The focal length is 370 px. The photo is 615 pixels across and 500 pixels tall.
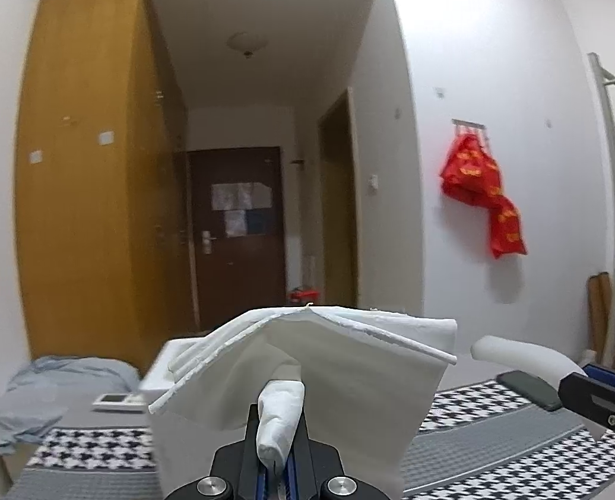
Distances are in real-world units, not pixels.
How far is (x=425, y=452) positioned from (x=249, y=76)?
3.425 metres

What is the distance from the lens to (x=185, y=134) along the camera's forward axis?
3.672 m

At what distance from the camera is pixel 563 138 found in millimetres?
1786

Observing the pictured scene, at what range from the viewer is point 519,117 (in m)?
1.694

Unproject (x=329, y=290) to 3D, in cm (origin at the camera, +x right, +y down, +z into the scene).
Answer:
(18.2, 33.8, 305.2)

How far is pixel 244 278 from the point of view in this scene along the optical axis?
3997mm

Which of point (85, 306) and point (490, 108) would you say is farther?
point (490, 108)

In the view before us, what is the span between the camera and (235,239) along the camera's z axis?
3973 mm

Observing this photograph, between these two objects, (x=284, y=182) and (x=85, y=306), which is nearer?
(x=85, y=306)

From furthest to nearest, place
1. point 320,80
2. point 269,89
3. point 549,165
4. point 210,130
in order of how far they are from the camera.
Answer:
point 210,130
point 269,89
point 320,80
point 549,165

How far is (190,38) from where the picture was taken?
2295mm

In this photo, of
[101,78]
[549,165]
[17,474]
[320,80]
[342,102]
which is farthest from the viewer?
[320,80]

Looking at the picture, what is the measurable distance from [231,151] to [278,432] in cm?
411.8

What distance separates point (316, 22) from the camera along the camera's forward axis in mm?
2240

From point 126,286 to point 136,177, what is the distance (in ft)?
1.756

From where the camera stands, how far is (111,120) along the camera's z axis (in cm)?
137.1

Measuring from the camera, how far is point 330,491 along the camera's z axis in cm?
6.8

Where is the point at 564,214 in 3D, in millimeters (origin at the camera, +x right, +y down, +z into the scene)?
(1525, -288, 1783)

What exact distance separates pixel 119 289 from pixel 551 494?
156.5cm

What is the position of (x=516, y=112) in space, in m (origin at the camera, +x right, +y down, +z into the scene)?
(1.147, -0.808, 1.689)

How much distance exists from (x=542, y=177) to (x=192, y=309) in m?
3.160

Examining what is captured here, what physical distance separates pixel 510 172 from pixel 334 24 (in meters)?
1.555

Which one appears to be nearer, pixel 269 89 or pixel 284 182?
pixel 269 89
